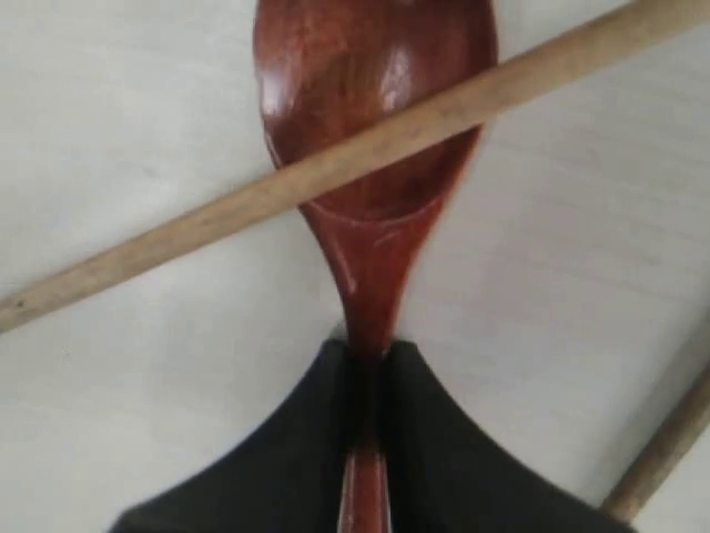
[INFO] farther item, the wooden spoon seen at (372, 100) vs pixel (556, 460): Pixel (556, 460)
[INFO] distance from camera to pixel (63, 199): 11.4cm
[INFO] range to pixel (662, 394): 12.1cm
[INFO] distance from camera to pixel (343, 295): 11.0cm
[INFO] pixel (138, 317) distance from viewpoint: 12.4cm
